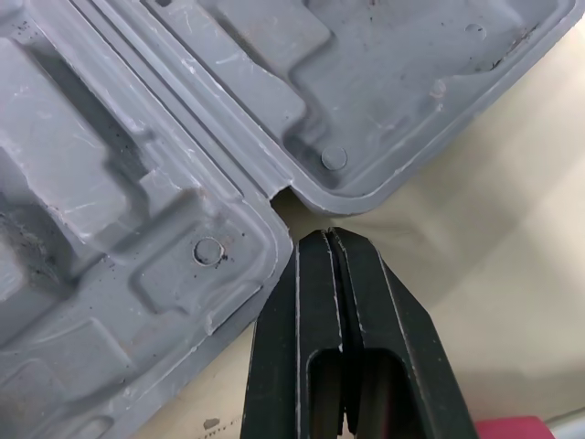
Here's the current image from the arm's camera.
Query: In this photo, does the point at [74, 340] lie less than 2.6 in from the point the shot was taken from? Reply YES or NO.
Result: NO.
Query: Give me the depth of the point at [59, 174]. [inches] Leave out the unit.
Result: 3.6
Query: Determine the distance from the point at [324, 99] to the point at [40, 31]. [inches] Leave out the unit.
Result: 3.3
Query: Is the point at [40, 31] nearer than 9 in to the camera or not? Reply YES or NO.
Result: YES.
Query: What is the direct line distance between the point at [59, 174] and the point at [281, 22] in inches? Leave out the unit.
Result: 3.0
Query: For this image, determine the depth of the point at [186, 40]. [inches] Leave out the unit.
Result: 3.9
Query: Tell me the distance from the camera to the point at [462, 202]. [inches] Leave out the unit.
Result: 4.4
